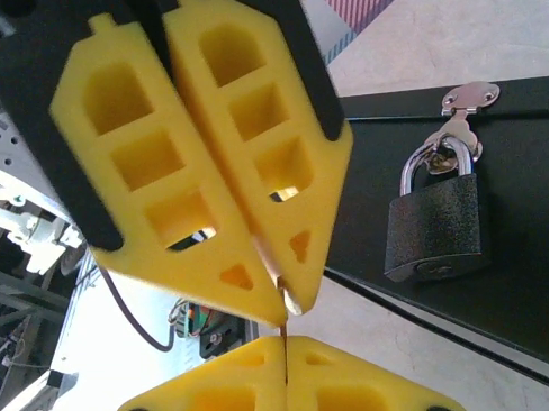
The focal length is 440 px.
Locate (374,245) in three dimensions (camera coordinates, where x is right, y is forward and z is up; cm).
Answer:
(3.7, 16.5, -1.5)

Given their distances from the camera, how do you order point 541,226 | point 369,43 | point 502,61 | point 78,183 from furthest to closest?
point 369,43, point 502,61, point 541,226, point 78,183

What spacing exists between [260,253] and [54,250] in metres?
1.423

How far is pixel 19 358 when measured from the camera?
313.8 centimetres

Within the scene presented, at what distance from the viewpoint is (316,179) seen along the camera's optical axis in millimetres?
86

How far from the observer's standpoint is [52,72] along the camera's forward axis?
7.1 centimetres

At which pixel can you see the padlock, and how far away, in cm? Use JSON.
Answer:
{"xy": [437, 228], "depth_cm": 13.3}

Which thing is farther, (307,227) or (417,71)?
(417,71)

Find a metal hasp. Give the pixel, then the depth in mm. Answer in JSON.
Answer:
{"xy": [467, 99], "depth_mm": 160}

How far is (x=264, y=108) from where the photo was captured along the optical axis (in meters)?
0.086

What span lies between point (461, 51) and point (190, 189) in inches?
18.12

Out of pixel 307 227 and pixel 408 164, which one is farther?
pixel 408 164

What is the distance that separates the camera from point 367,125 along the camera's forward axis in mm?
206

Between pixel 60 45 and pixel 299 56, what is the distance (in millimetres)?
42

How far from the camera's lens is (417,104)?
183 mm

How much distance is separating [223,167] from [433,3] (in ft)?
1.816

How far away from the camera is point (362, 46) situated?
2.023ft

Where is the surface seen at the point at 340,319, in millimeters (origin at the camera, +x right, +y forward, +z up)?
(59, 399, -103)

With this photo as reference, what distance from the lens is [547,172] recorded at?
0.127 meters
